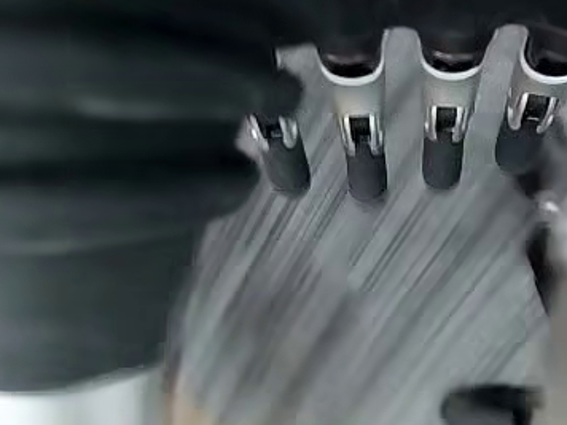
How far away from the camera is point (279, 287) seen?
675 mm

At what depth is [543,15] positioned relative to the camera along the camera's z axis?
0.09 m

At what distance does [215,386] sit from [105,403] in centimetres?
69.0

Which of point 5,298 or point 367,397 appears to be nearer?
point 5,298

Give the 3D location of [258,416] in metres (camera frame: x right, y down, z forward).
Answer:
(-0.038, 0.296, 0.708)

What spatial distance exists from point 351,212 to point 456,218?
0.13 meters

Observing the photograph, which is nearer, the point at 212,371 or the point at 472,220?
the point at 472,220

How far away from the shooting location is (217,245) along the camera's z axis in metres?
0.70

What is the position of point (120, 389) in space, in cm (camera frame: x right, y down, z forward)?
(-2.3, 2.5, 7.3)

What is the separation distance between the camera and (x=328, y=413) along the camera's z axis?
2.216ft

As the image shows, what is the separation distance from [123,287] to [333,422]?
2.232ft

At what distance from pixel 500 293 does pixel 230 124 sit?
0.60 m

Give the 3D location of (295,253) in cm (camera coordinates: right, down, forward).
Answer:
(1.6, 5.5, 66.4)

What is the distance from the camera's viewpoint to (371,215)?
0.63 meters

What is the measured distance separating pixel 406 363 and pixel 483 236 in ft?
0.64

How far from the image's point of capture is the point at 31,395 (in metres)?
0.07

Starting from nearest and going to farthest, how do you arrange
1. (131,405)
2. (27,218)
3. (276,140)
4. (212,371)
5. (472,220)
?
(27,218) < (131,405) < (276,140) < (472,220) < (212,371)

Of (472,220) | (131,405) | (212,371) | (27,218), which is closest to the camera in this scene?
(27,218)

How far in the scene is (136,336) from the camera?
0.227ft

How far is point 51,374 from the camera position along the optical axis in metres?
0.07

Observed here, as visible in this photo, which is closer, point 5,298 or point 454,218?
point 5,298

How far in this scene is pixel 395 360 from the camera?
2.093ft
